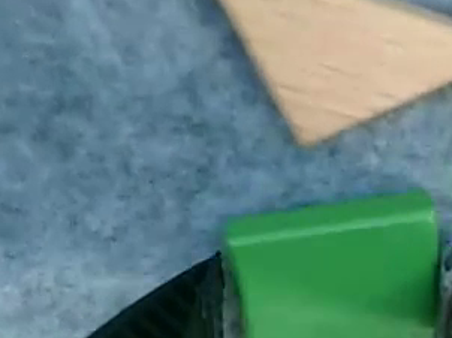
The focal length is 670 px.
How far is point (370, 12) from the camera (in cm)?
9.2
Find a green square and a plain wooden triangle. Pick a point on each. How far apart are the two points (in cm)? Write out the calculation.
Green square: pixel (334, 287), depth ≈ 11.6 cm
Plain wooden triangle: pixel (337, 57), depth ≈ 9.5 cm
Offset in the image plane ≈ 3.6 cm
Depth offset = 11.6 - 9.5 = 2.1 cm
Straight-line distance = sqrt(offset in the image plane^2 + depth offset^2) = sqrt(3.6^2 + 2.1^2) = 4.2 cm
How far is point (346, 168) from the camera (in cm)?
11.5
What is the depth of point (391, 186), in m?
0.117
